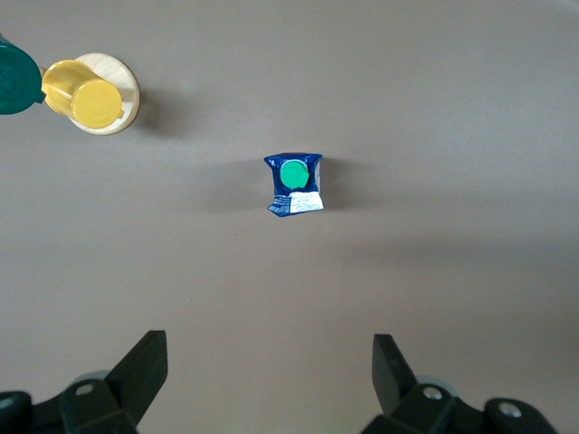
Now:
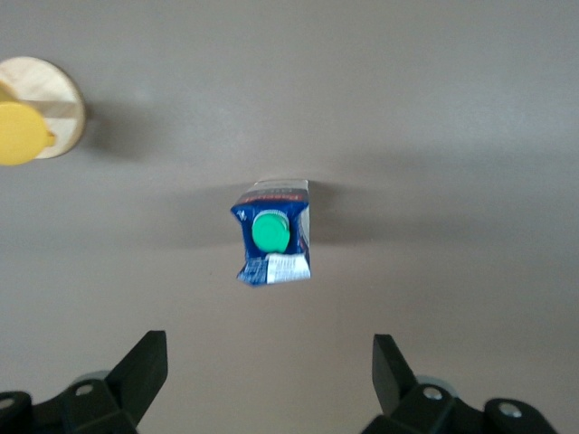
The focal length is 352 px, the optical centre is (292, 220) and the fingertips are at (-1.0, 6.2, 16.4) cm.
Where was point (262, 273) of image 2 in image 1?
[287, 206]
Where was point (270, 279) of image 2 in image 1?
[293, 210]
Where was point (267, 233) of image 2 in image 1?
[291, 174]
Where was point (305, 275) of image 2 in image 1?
[319, 207]
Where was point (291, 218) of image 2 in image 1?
[309, 165]
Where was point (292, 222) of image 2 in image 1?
[310, 168]
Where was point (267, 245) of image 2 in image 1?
[291, 183]
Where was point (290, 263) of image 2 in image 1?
[308, 199]
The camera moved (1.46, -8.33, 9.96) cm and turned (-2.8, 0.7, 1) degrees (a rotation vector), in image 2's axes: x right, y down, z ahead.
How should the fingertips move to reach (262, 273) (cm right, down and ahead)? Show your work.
Match in image 1: (287, 206)
Lens distortion: small
Corrected for the turn = (287, 206) rotated by (2.8, -0.7, -1) degrees = (282, 189)
Disparity in y = 189 - 273 = -84 px
Pixels from centre = 189 - 220 = -31 px
Depth = (focal length * move down - pixels from centre * move ahead) / disparity = (352 * (-8.33) - (-31) * 9.96) / (-84) = (-2932.16 - (-308.76)) / (-84) = -2623.4 / (-84) = 31.2 cm
Right of the camera = (x - centre x) * depth / focal length = (262 - 292) * 31.2 / 352 = -2.7 cm
Down from the camera = (y - centre y) * depth / focal length = (273 - 220) * 31.2 / 352 = 4.7 cm
Offset = (right, down, depth) - fingertips = (-2.7, 4.7, 31.2) - (-1.0, 6.2, 16.4) = (-1.7, -1.5, 14.8) cm
Between the fingers? no
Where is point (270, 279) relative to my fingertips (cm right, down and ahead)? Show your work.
Match in image 1: (293, 210)
Lens distortion: small
Corrected for the turn = (293, 210) rotated by (2.8, -0.7, -1) degrees = (288, 193)
Disparity in y = 193 - 279 = -86 px
Pixels from centre = 193 - 220 = -27 px
Depth = (focal length * move down - pixels from centre * move ahead) / disparity = (352 * (-8.33) - (-27) * 9.96) / (-86) = (-2932.16 - (-268.92)) / (-86) = -2663.24 / (-86) = 31.0 cm
Right of the camera = (x - centre x) * depth / focal length = (270 - 292) * 31.0 / 352 = -1.9 cm
Down from the camera = (y - centre y) * depth / focal length = (279 - 220) * 31.0 / 352 = 5.2 cm
Offset = (right, down, depth) - fingertips = (-1.9, 5.2, 31.0) - (-1.0, 6.2, 16.4) = (-0.9, -1.0, 14.6) cm
Between the fingers? no
